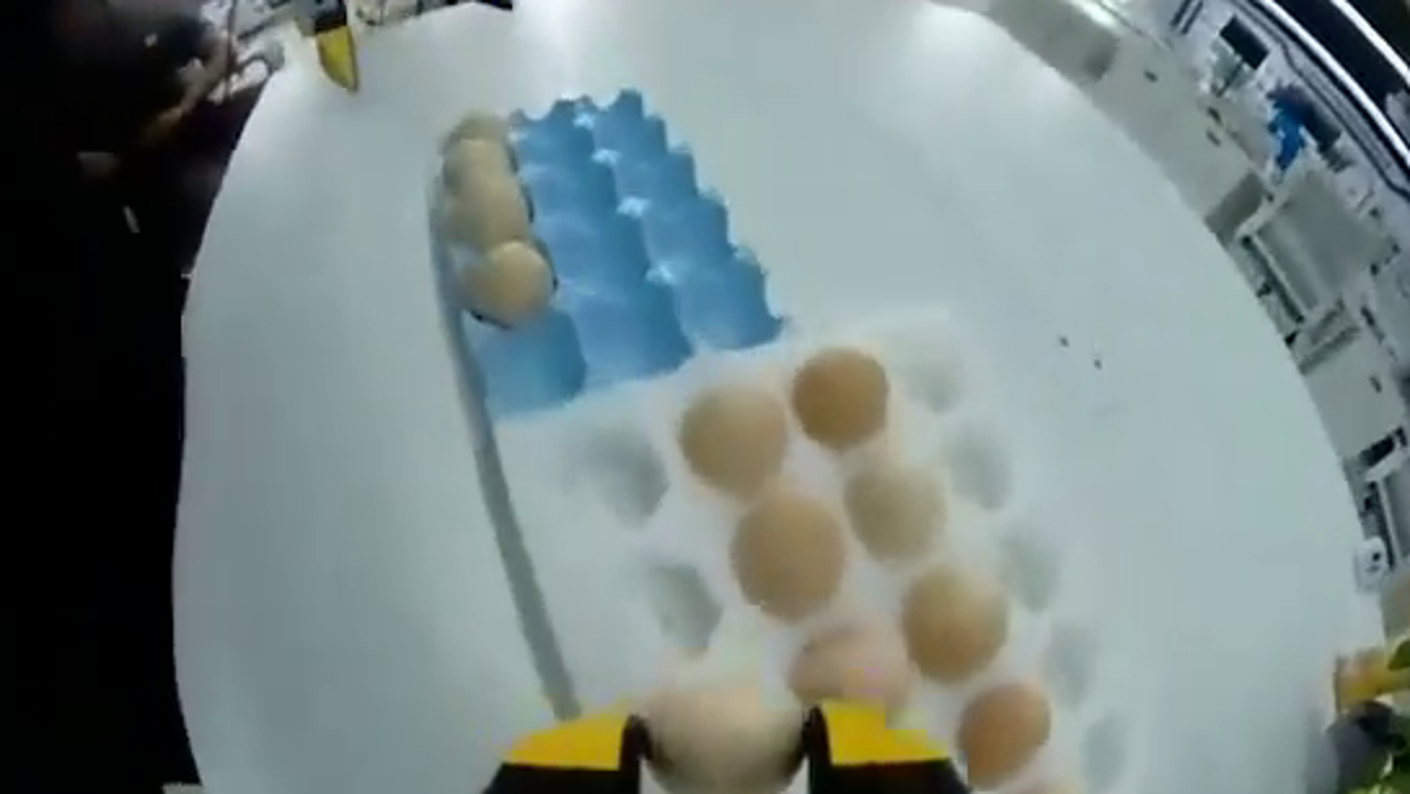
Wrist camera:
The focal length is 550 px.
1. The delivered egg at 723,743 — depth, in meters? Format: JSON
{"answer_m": 0.095}
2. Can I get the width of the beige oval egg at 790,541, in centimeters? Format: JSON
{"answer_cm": 4.2}
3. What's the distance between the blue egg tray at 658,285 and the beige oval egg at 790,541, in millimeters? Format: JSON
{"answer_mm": 129}
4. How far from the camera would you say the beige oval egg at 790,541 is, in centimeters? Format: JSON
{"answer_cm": 19.1}
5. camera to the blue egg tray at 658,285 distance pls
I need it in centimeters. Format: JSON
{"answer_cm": 23.8}
